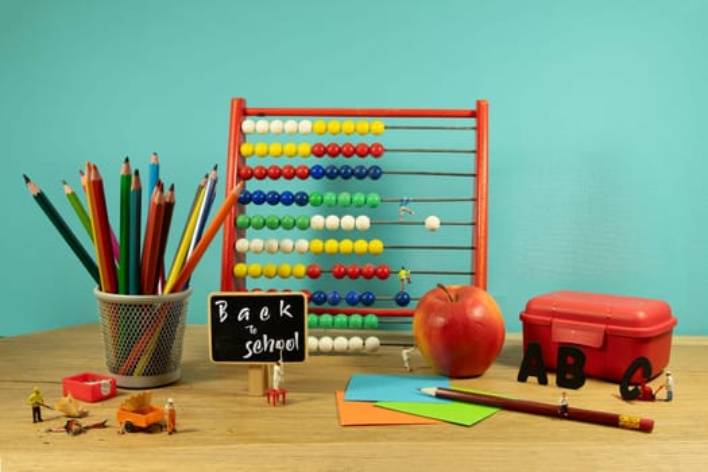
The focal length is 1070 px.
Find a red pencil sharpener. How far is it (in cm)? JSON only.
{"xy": [89, 387], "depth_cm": 87.3}
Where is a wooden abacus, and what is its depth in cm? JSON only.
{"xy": [364, 201], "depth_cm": 109.4}
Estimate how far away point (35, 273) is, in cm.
124.2
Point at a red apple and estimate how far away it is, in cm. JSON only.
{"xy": [459, 331], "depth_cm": 94.0}
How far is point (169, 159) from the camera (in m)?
1.224
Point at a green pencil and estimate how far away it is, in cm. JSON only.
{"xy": [64, 228], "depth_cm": 92.7}
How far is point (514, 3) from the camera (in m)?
1.182
